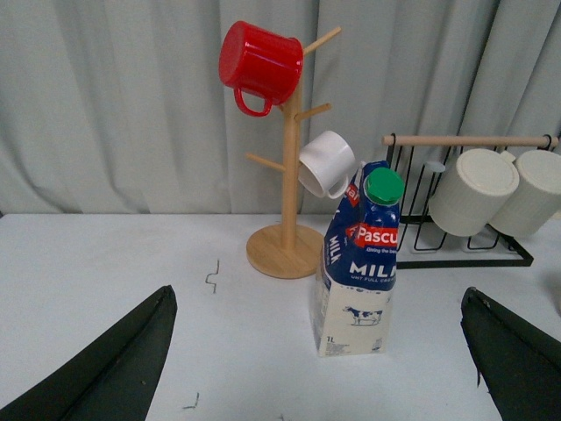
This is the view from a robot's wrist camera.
Q: Starting at the camera, which would the arm touch after the shorter straight move, the milk or the mug tree?
A: the milk
Q: Is 'go left' good advice for getting the gripper to the milk, judging by the camera view?
A: no
